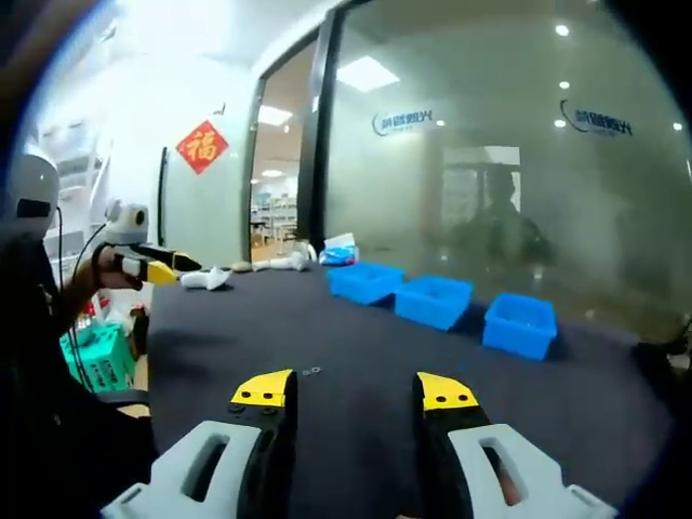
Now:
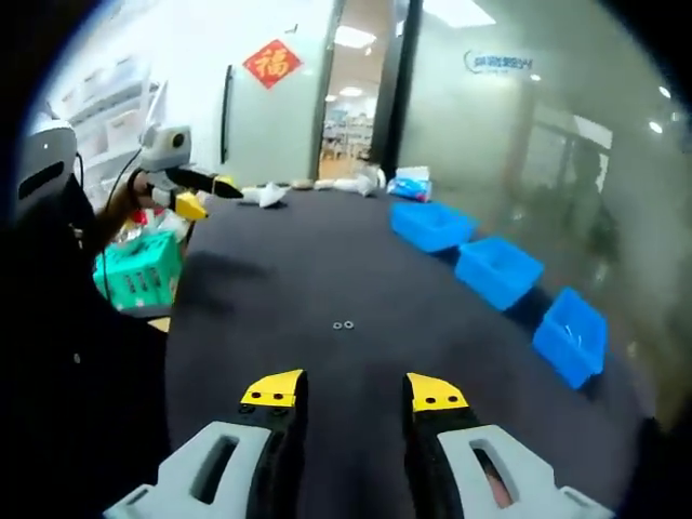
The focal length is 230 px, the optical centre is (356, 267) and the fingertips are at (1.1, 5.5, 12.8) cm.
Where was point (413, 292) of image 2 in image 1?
[364, 335]
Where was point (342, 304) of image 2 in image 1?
[306, 352]
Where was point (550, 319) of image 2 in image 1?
[493, 316]
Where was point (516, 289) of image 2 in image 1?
[455, 308]
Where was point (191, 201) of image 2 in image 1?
[163, 267]
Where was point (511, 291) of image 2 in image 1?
[451, 311]
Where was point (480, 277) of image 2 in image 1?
[419, 308]
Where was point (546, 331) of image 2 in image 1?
[492, 326]
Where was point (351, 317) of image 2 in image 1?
[317, 363]
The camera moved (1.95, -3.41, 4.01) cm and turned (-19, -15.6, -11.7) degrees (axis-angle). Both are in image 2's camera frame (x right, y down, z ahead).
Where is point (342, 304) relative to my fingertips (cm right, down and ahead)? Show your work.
In image 1: (306, 352)
Lens distortion: too large to triangulate
Estimated depth ≈ 26.8 cm
Right of the camera = (x - centre x) × depth / focal length = (342 - 356) × 26.8 / 230 = -1.6 cm
Down from the camera = (y - centre y) × depth / focal length = (304 - 267) × 26.8 / 230 = 4.3 cm
From the fingertips = (right, down, depth) - fingertips = (-1.6, 4.3, 26.8) - (1.1, 5.5, 12.8) = (-2.7, -1.2, 14.0) cm
Would the fingertips close on that exact spot? no
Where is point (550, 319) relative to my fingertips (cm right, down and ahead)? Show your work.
In image 1: (493, 316)
Lens distortion: significant, but it mostly cancels in the depth
Without the rotation = (493, 316) rotated by (19, 15.6, 11.7) degrees = (580, 280)
Shift in y = 280 - 319 = -39 px
Pixels from centre = 280 - 267 = 13 px
Depth = (focal length × move down - pixels from centre × move ahead) / shift = (230 × (-3.41) - 13 × 4.01) / (-39) = (-784.3 - 52.13) / (-39) = -836.43 / (-39) = 21.4 cm
Right of the camera ≈ 25.5 cm
Down from the camera ≈ 6.8 cm
From the fingertips = (right, down, depth) - fingertips = (25.5, 6.8, 21.4) - (1.1, 5.5, 12.8) = (24.4, 1.3, 8.6) cm
Would the fingertips close on that exact spot? no
